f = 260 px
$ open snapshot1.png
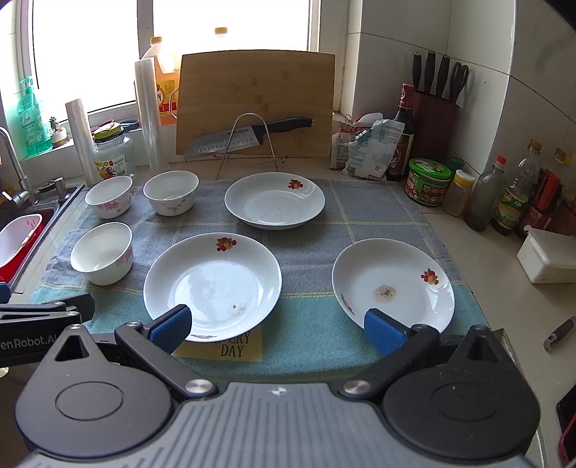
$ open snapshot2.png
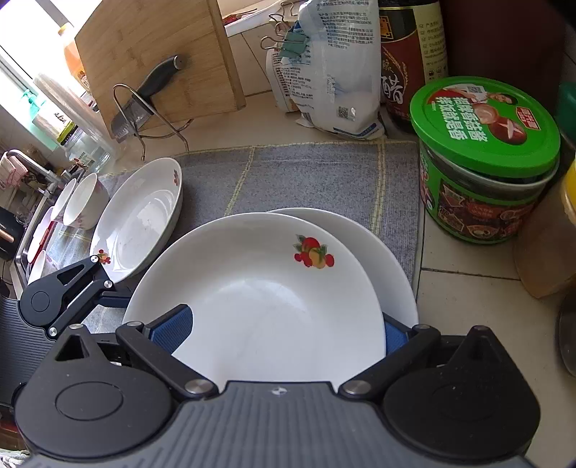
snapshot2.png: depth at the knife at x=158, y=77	24.4 centimetres
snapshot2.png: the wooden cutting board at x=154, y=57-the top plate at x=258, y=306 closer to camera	the top plate
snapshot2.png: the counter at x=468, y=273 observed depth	14.9 centimetres
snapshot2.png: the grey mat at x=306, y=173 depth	24.5 centimetres
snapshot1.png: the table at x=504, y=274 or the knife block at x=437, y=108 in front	the table
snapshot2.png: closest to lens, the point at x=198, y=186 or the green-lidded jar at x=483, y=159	the green-lidded jar at x=483, y=159
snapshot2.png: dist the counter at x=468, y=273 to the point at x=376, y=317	9.4 centimetres
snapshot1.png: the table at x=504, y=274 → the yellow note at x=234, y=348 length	50.4 centimetres
